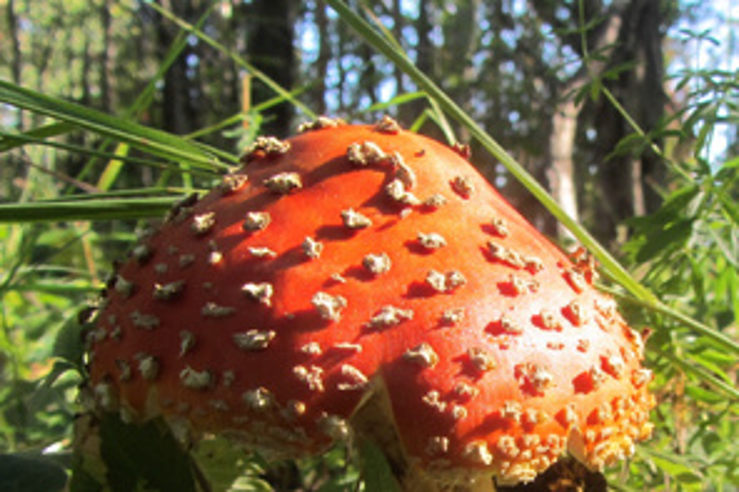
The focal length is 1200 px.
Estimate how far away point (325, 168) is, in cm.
23.8
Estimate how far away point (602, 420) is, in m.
0.226
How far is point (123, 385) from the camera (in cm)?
22.5
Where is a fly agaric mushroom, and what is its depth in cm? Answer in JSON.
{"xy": [383, 315], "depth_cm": 21.3}
